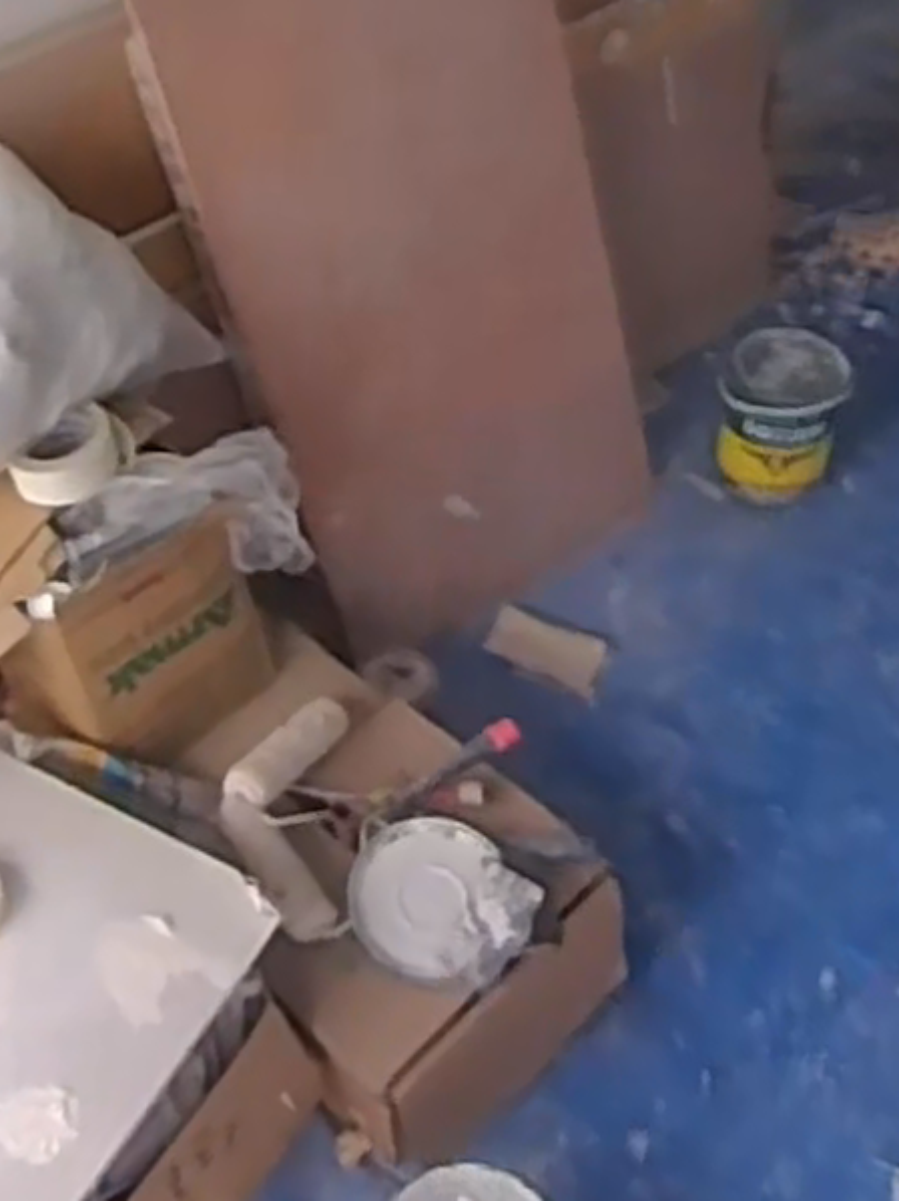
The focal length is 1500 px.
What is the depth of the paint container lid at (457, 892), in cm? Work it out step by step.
Edges: (346, 899), (545, 899)
Physical size ≈ 20.4 cm
Size in pixels = 545 - 346 = 199 px
Depth = focal length * physical size / size in pixels = 1500 * 20.4 / 199 = 153.8 cm
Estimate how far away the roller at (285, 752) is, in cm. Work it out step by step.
Edges: (229, 799), (340, 702)
Physical size ≈ 16.2 cm
Size in pixels = sqrt((340 - 229)^2 + (799 - 702)^2) = 147 px
Depth = focal length * physical size / size in pixels = 1500 * 16.2 / 147 = 165.3 cm
